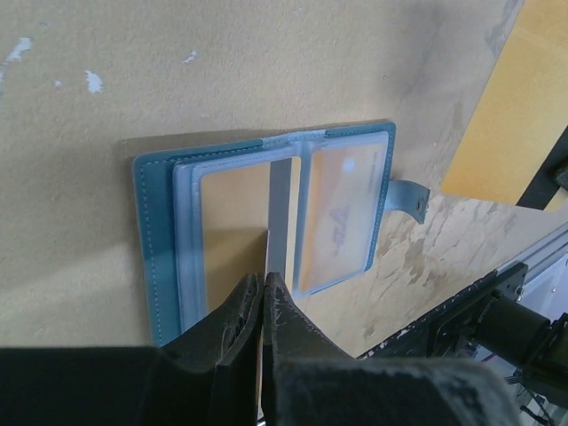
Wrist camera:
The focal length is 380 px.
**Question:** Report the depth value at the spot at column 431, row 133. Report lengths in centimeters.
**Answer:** ~26.4 cm

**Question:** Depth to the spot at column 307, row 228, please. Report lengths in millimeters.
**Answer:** ~212 mm

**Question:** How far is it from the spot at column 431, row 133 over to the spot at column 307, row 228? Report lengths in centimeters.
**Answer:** ~12.1 cm

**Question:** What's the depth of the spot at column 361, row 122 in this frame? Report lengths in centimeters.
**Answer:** ~21.8 cm

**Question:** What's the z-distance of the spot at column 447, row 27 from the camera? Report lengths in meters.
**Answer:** ~0.232 m

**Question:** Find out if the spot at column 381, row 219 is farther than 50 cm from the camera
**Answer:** no

